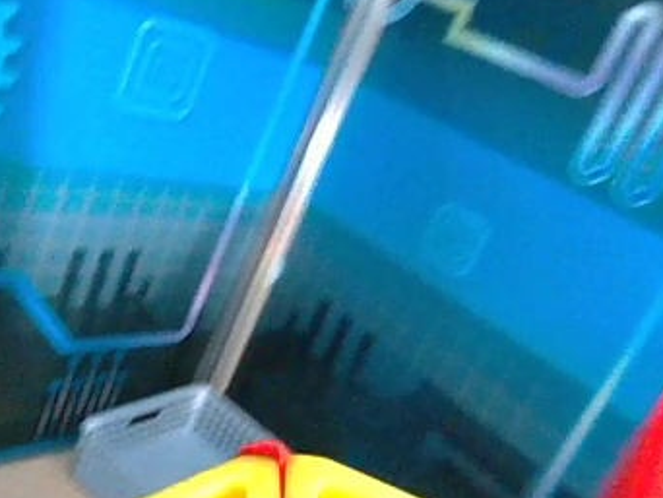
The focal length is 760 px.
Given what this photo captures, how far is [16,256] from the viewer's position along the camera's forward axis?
84.2 centimetres

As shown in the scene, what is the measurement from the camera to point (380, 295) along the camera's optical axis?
1.04 metres

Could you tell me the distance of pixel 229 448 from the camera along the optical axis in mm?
1142

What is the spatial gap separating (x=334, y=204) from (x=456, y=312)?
0.24 metres

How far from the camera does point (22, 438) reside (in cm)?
99.3

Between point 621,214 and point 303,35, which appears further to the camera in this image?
point 303,35

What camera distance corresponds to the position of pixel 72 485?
0.96 metres

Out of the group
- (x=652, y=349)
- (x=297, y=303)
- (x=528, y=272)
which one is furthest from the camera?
(x=297, y=303)

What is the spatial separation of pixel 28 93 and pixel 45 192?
4.87 inches

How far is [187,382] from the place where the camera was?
3.938 feet

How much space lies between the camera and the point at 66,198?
0.85 metres

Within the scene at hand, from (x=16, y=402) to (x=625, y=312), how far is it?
2.433 feet

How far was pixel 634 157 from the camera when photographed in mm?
827

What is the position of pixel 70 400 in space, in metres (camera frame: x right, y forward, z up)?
(-0.361, 1.025, -0.209)

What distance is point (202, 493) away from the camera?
79 millimetres

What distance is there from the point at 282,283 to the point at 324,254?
0.305 feet

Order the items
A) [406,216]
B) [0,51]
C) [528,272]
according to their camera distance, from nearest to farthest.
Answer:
[0,51]
[528,272]
[406,216]

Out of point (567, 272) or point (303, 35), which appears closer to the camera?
point (567, 272)

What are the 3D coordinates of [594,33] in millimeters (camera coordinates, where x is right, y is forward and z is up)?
(289, 849, 239)

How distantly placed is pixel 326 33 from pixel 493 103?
0.821 ft

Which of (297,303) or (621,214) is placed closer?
(621,214)

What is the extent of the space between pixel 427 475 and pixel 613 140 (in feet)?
1.55

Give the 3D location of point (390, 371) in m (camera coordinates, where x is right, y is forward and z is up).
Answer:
(0.077, 1.025, -0.162)
